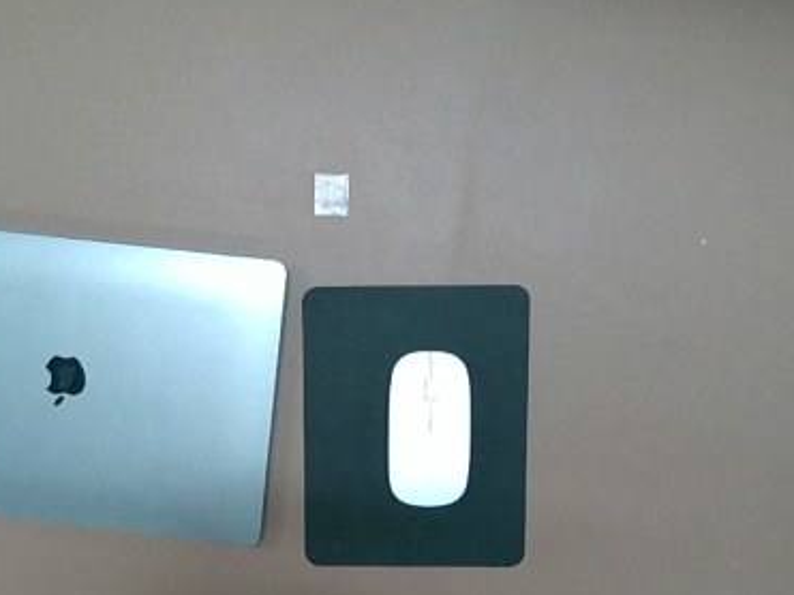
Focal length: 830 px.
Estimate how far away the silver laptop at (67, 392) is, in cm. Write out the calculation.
Actual size ≈ 20.8 cm
Endpoints: (54, 520), (84, 241)
Size in the image = sqrt((84 - 54)^2 + (520 - 241)^2) = 281 px
Distance = focal length * actual size / size in the image = 830 * 20.8 / 281 = 61.4 cm
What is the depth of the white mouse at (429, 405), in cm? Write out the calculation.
Actual size ≈ 11.4 cm
Endpoints: (429, 352), (429, 506)
Size in the image = 506 - 352 = 154 px
Distance = focal length * actual size / size in the image = 830 * 11.4 / 154 = 61.4 cm
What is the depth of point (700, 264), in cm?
58.7
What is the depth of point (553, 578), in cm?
61.8
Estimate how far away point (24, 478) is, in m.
0.620
